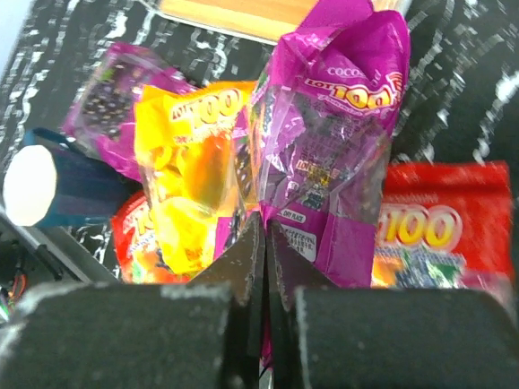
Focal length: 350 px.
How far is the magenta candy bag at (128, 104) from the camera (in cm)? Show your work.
Real span ≈ 12.7 cm
Edges: (98, 156), (157, 57)
Span in pixels = sqrt((157 - 98)^2 + (156 - 57)^2) = 115 px
Depth = focal length * real span / span in pixels = 350 * 12.7 / 115 = 38.7 cm
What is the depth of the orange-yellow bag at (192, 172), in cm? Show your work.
Real span ≈ 15.8 cm
Edges: (190, 273), (194, 92)
Span in pixels = sqrt((194 - 190)^2 + (273 - 92)^2) = 181 px
Depth = focal length * real span / span in pixels = 350 * 15.8 / 181 = 30.6 cm
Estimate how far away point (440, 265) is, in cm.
22.8
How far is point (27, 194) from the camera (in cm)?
34.8
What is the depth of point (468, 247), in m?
0.22
